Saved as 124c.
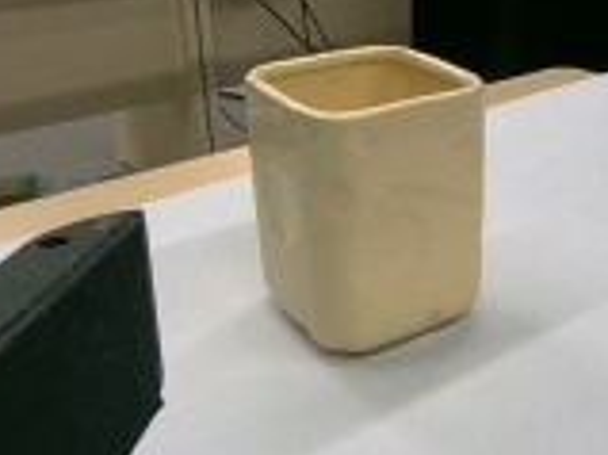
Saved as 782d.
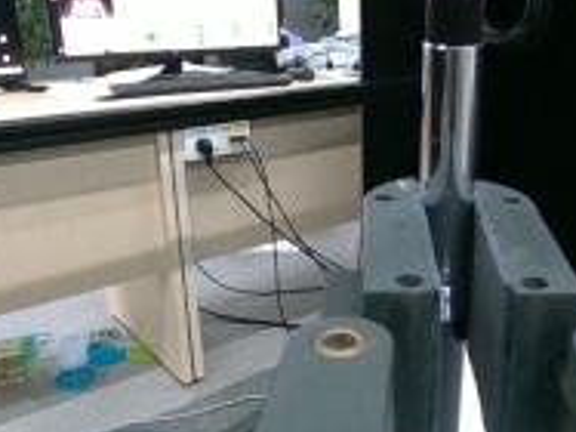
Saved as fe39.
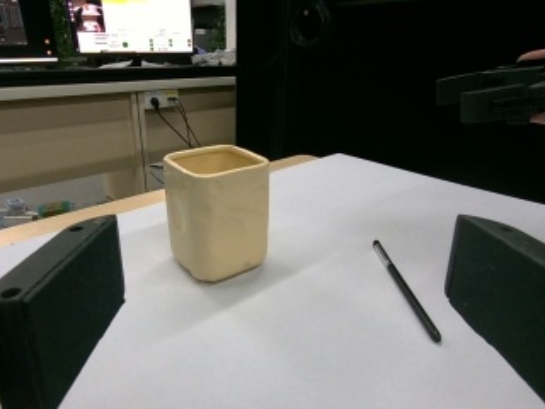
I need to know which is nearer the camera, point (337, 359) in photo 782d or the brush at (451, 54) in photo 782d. point (337, 359) in photo 782d
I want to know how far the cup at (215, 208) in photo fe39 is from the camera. 31.0 centimeters
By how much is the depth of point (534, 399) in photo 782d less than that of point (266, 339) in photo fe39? 20.4 centimeters
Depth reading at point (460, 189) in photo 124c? 33.3 centimeters
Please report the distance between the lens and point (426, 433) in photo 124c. 30.7 centimeters
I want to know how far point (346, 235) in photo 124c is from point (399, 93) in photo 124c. 8.9 centimeters
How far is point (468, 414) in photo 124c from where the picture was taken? 31.4 centimeters
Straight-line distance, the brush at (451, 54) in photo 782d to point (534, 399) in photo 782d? 4.8 centimeters
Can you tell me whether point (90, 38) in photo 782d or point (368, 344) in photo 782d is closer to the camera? point (368, 344) in photo 782d
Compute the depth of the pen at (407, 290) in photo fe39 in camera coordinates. 33.9 centimeters
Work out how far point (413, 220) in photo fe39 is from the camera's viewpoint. 49.2 centimeters
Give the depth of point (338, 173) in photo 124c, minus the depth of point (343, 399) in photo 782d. 24.7 centimeters
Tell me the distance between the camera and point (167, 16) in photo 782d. 143.6 centimeters
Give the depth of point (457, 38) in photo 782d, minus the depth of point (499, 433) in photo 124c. -21.0 centimeters
